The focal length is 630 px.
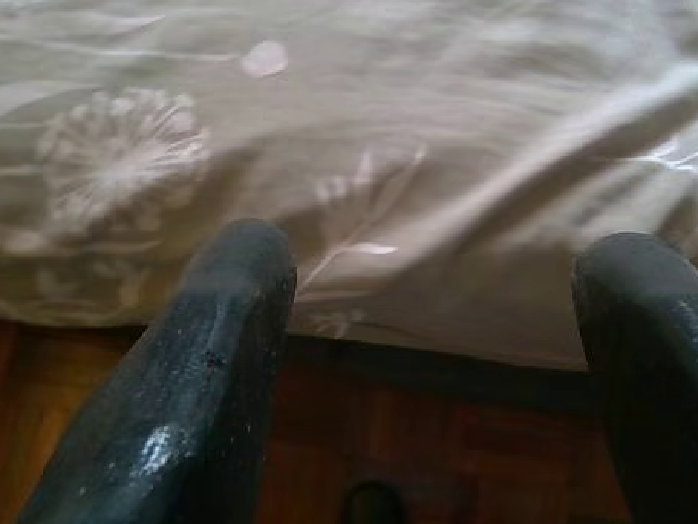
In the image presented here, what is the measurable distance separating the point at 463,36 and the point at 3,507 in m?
0.694

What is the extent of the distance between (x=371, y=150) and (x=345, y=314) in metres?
0.094

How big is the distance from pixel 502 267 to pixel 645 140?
0.099m

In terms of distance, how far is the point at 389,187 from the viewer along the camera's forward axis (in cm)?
30.7

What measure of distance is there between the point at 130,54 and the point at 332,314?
172mm

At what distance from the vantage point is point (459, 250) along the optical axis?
0.306 metres

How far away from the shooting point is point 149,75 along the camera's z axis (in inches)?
12.34

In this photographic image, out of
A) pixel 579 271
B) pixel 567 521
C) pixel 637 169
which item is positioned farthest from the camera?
pixel 567 521

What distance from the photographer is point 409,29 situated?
0.318 m

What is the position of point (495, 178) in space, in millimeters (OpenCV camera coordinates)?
(73, -42, 303)

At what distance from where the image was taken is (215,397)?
62 mm

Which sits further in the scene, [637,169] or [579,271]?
[637,169]

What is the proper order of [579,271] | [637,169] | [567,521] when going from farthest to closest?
[567,521], [637,169], [579,271]

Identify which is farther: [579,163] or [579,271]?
[579,163]

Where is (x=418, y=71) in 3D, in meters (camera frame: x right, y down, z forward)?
(0.036, -0.099, 0.313)

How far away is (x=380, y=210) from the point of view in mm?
308

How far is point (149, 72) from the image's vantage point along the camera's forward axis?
1.029 ft

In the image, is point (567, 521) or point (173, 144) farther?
point (567, 521)

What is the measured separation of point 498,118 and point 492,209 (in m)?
0.048

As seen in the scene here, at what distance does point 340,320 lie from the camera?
0.357 meters

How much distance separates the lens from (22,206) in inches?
12.53

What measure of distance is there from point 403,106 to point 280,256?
0.757 ft

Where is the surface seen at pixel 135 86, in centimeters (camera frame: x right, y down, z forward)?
(-10.8, -8.9, 31.3)
